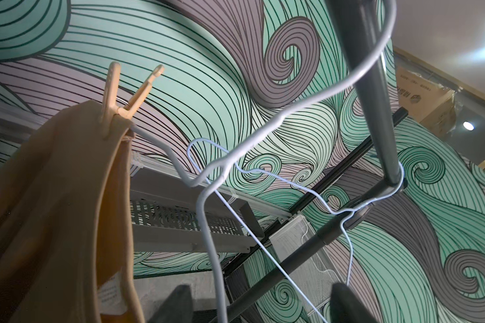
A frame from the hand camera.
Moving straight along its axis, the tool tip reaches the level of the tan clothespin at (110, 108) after 10.3 centimetres.
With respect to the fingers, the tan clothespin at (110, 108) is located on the left.
